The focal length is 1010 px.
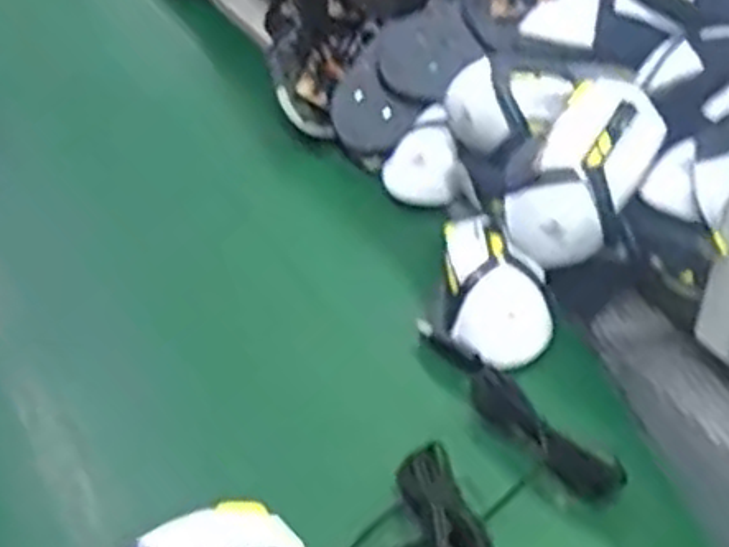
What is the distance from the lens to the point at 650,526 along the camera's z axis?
562mm

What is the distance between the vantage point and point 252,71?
3.368 ft

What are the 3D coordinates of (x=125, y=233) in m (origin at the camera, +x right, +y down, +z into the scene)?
(-0.236, -0.041, 0.997)

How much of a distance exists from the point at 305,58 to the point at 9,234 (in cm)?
36.2

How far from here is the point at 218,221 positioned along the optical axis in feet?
3.244

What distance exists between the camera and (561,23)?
695 mm

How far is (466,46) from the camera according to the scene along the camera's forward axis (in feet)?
2.571

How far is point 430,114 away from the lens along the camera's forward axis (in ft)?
2.553

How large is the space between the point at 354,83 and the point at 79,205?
346mm

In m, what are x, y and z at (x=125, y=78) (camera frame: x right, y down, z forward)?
(-0.249, -0.205, 1.045)

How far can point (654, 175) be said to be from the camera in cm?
64.0

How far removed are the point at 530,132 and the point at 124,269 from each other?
47.7cm

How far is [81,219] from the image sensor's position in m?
1.002

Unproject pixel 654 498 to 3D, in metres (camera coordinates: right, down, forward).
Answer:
(0.161, 0.124, 0.574)

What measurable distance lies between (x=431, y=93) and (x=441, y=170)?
81mm

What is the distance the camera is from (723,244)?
22.29 inches
